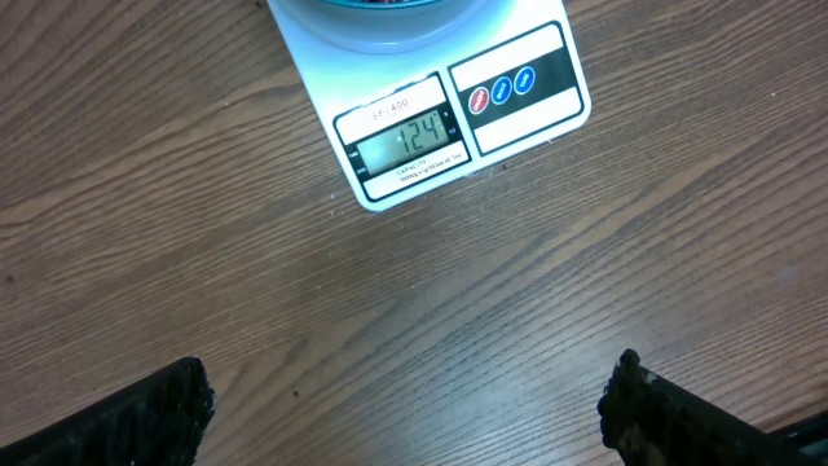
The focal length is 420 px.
### What width must the gripper clear to close on the display? Round it. Reply in plain English.
Best guess: 2 centimeters.

### distance from camera to the display? Round it. Reply in plain English.
It's about 25 centimeters away.

### Looking at this picture, how long is the display? Round it. Reply in plain English.
5 centimeters.

### What is the depth value of the scale? Round it. Reply in plain English.
Its depth is about 24 centimeters.

